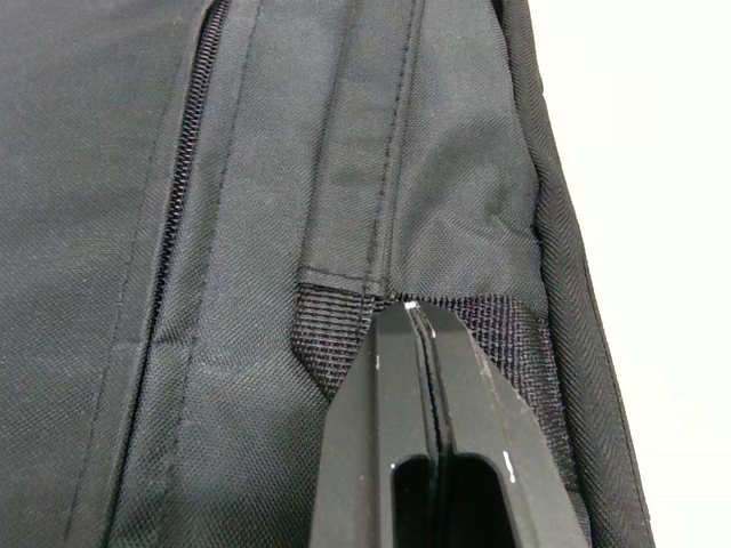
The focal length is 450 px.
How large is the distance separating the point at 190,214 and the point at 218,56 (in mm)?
52

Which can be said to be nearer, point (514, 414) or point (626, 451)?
point (514, 414)

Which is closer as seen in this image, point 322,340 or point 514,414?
point 514,414

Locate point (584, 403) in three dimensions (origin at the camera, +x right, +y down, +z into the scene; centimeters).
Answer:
(4.5, 2.7, 9.3)

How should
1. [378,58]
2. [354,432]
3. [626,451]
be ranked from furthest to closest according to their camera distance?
[378,58] > [626,451] > [354,432]

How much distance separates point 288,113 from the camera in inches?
4.65

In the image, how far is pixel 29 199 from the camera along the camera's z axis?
11.5 centimetres

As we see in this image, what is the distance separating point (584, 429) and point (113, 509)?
90 mm

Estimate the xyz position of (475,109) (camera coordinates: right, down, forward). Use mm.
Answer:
(30, -45, 123)

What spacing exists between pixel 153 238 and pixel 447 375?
7.2 centimetres

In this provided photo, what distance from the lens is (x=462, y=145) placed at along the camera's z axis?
0.116m

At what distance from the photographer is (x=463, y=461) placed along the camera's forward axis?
59mm

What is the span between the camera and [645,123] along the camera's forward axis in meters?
0.146

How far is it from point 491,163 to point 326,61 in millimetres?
55

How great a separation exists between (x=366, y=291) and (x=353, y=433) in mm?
41

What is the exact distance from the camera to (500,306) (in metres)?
0.101

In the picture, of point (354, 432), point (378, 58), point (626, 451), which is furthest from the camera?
point (378, 58)

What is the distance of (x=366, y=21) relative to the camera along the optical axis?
131 mm

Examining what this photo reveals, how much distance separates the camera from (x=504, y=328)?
0.099m

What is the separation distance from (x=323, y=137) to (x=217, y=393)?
67 millimetres

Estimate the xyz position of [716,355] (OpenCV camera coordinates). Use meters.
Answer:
(0.085, 0.020, 0.107)

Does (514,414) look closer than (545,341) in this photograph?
Yes

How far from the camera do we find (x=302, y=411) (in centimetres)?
8.9
